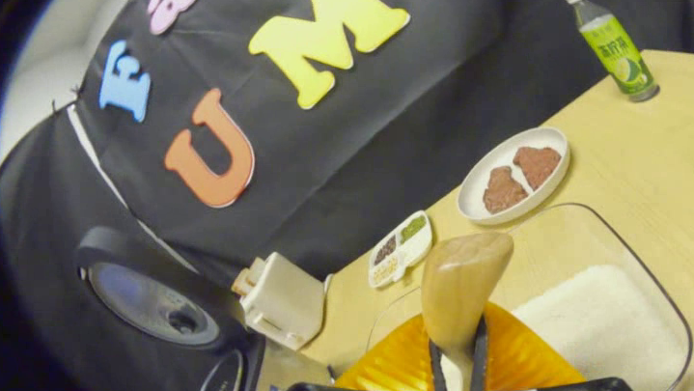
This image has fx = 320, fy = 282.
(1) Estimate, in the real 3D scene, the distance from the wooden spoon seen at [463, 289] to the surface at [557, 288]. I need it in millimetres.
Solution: 223 millimeters
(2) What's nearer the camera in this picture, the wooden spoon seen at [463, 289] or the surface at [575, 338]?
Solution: the wooden spoon seen at [463, 289]
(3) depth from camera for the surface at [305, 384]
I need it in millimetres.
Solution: 76 millimeters
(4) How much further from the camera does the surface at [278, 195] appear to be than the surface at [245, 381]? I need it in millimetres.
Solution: 605 millimeters
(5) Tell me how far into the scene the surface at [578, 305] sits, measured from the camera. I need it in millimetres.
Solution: 199 millimeters
